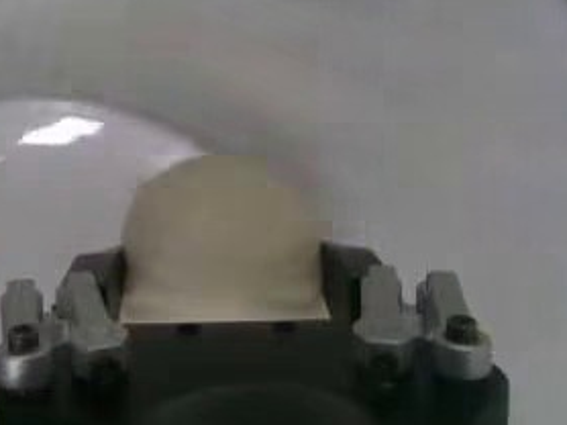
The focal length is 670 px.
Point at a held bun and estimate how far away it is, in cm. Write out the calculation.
Position in the image: (223, 238)
Endpoints: (123, 241), (319, 236)
Span in pixels = √((319 - 123)² + (241 - 236)²) = 196 px
True span ≈ 6.8 cm
Distance from the camera = focal length · true span / span in pixels = 670 · 6.8 / 196 = 23.2 cm
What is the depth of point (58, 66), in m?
0.373
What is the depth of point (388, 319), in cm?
16.1
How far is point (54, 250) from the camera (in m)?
0.358
